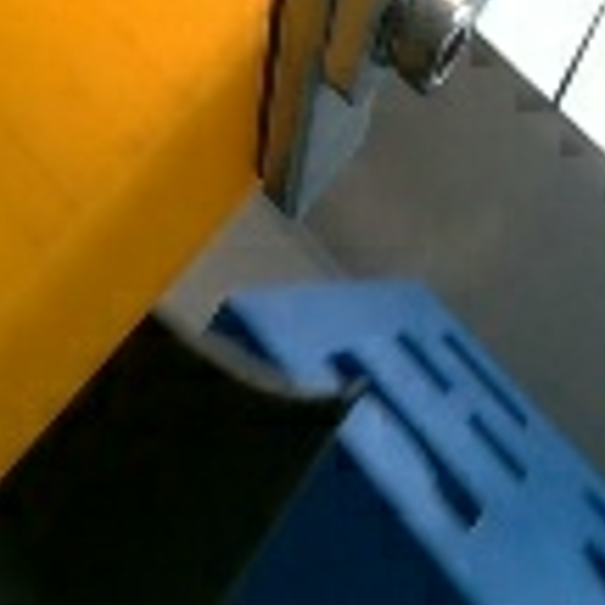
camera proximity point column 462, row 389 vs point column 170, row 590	point column 170, row 590
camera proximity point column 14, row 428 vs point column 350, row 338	point column 14, row 428
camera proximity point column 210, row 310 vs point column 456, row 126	point column 210, row 310
